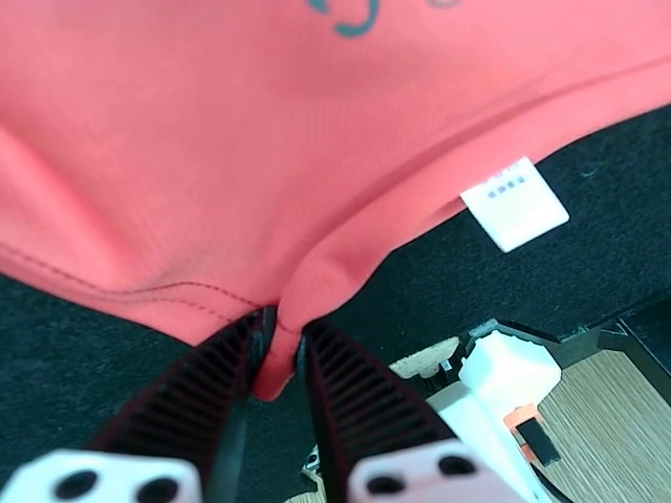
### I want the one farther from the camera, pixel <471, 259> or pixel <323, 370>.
pixel <471, 259>

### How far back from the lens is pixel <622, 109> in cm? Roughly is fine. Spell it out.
twelve centimetres

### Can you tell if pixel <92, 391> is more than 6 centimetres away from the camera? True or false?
true

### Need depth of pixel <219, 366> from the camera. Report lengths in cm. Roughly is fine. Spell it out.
ten centimetres

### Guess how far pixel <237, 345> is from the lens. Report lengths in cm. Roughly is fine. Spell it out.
eleven centimetres

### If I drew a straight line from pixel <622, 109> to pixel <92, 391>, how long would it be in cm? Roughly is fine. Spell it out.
seventeen centimetres

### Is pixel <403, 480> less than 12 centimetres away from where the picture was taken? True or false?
true

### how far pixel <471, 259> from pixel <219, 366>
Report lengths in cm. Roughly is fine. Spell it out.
nine centimetres

